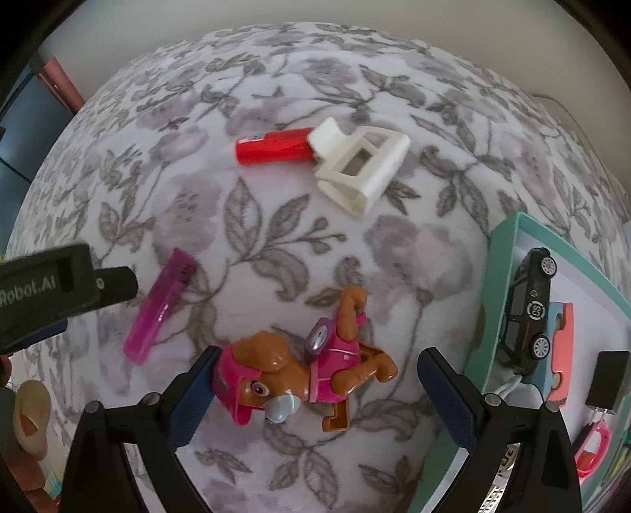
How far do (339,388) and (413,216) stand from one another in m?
0.104

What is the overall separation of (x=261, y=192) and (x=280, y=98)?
0.325 feet

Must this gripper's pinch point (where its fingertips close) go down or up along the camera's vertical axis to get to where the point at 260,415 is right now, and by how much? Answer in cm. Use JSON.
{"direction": "down", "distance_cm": 3.8}

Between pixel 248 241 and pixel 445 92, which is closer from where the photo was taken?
pixel 248 241

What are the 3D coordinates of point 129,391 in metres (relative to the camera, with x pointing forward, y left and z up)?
(0.118, 0.135, -0.080)

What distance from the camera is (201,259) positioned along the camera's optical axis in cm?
13.7

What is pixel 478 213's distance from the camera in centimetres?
13.2

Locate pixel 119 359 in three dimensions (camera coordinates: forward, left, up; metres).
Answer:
(0.124, 0.145, -0.059)

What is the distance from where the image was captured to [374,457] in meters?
0.105

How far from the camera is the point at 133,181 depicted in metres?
0.159

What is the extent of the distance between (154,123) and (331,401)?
0.289 metres

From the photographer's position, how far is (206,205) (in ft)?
0.477

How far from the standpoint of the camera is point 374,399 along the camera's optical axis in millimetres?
113

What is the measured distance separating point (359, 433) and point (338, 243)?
0.105 m

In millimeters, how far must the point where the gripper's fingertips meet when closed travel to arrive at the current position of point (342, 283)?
35

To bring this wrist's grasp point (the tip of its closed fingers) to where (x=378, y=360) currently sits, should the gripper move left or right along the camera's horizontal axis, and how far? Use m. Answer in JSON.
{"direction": "right", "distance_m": 0.023}

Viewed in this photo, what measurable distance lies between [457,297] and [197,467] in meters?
0.193

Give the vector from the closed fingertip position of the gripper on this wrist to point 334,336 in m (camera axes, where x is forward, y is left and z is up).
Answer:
(-0.031, -0.005, 0.012)

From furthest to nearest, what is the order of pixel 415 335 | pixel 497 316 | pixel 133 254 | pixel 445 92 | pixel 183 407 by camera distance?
pixel 445 92 → pixel 133 254 → pixel 415 335 → pixel 497 316 → pixel 183 407

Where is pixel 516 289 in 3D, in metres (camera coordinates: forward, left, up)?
(0.098, -0.105, -0.006)

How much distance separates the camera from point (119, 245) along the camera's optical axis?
5.68 inches

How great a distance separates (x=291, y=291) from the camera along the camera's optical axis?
12.9cm

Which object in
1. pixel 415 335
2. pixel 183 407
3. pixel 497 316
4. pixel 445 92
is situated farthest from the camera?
pixel 445 92

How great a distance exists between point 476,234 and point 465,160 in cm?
5.3

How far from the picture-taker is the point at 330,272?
0.427 feet
